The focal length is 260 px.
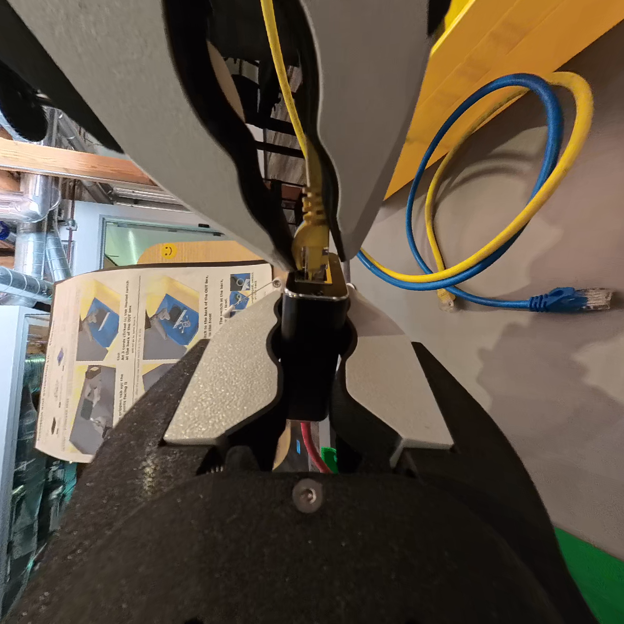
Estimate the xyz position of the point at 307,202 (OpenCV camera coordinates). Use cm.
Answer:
(-0.1, -3.4, 8.3)

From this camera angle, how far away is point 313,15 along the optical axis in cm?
4.4

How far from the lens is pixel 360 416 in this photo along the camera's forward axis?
0.068 metres

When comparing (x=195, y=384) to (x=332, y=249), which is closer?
(x=195, y=384)

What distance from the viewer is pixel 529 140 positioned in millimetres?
200

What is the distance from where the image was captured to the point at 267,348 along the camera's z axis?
0.090 meters

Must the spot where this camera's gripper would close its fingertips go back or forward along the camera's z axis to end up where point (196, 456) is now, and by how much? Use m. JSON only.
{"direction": "back", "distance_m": 0.085}

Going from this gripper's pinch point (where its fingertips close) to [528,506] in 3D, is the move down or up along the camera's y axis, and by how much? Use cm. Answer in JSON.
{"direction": "down", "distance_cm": 4.7}

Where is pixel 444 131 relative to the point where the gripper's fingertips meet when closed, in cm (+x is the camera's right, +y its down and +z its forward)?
(11.0, -13.9, 7.0)

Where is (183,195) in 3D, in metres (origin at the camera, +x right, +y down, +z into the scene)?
(-0.032, -0.029, 0.066)

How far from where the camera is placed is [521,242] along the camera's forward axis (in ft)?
0.673

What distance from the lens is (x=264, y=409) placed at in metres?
0.069

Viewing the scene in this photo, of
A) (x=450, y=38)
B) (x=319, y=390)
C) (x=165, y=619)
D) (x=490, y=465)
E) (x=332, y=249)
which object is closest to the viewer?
(x=165, y=619)

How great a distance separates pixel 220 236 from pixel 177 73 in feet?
14.784

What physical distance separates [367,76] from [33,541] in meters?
4.442

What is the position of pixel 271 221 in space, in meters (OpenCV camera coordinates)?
(-0.012, -0.027, 0.078)

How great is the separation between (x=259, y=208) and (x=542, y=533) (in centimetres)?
9.4

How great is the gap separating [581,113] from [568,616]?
19.4cm

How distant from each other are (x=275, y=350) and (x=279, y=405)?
0.030m

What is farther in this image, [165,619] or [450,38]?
[450,38]

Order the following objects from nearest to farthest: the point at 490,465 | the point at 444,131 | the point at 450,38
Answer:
the point at 490,465 → the point at 450,38 → the point at 444,131

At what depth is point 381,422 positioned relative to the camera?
0.066 m

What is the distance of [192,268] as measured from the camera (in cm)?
40.1

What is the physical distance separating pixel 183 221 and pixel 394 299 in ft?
14.050

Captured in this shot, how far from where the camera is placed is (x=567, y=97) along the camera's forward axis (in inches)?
7.02

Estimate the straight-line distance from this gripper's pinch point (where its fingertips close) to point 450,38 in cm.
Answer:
17.1
